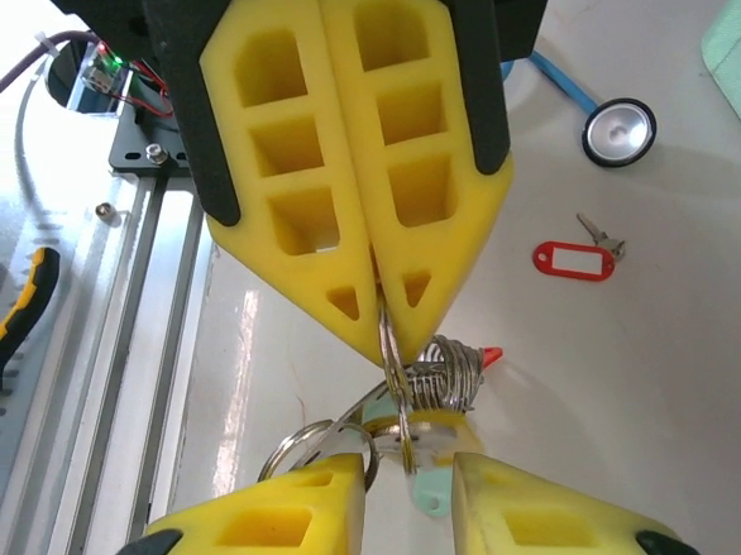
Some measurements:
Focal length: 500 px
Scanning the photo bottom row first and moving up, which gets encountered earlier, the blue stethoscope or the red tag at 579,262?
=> the red tag
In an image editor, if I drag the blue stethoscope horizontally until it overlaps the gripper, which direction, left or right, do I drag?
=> left
